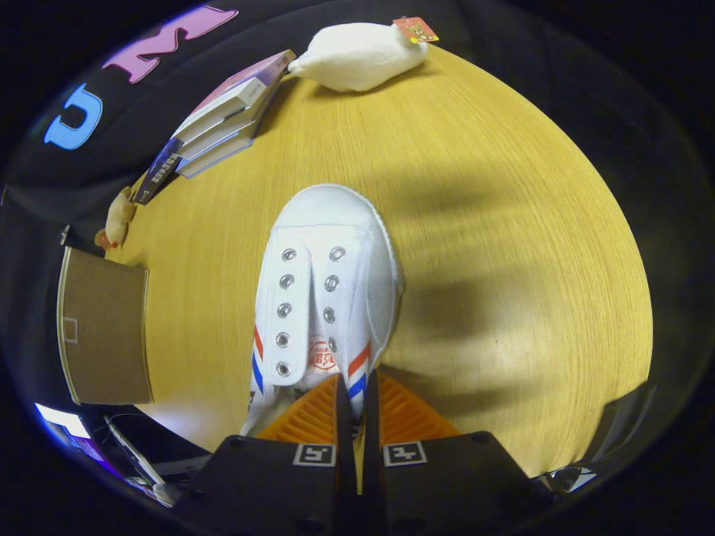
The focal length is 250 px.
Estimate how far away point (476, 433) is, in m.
0.07
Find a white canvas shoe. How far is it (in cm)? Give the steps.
Location: (331, 286)
Edges: (255, 305), (394, 321)
Span in pixels = √((394 - 255)² + (321 - 305)²) = 140 px
Actual span ≈ 8.5 cm
Distance from the camera = focal length · actual span / span in pixels = 250 · 8.5 / 140 = 15.2 cm
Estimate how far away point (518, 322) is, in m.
0.13
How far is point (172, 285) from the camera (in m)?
0.28
